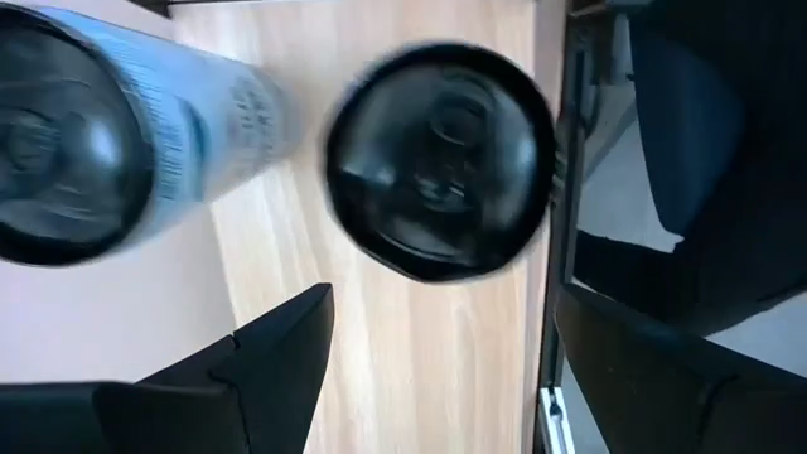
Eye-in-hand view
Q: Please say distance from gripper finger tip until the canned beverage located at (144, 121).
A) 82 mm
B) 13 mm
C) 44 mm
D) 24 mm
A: A
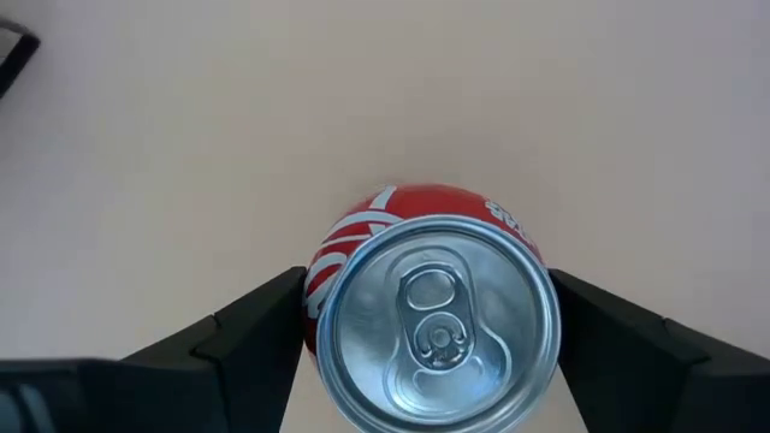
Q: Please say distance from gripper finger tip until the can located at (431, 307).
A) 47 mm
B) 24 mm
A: B
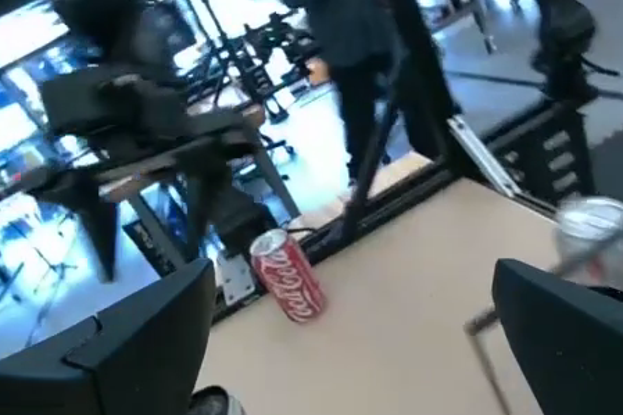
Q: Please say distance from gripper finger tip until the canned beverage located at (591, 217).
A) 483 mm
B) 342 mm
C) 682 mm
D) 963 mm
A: B
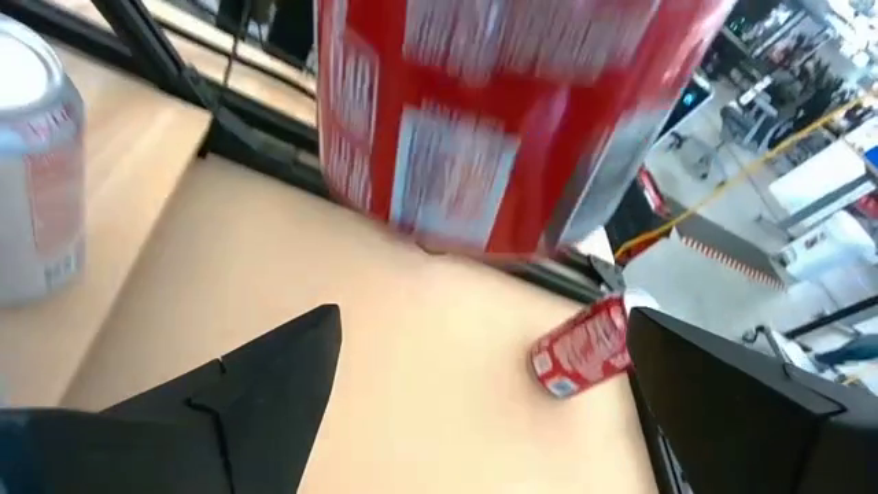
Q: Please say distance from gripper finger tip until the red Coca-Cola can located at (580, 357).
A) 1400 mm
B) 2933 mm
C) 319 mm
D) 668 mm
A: C
